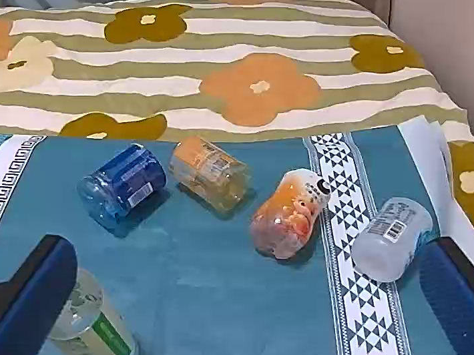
If the photo were cut vertically halfway between the orange cup at (288, 213) and the blue cup at (123, 180), would the blue cup at (123, 180) be on the left or right piece? left
For a person standing opposite the camera and facing it, which side of the yellow cup at (211, 173) is the blue cup at (123, 180) on from their point of view, left or right? right
If the yellow cup at (211, 173) tows the orange cup at (288, 213) behind it, which way is the pair heading in the image, left or right? left
Cutting away the image from the top down, is the frosted white cup at (394, 238) gone before the yellow cup at (211, 173)? no
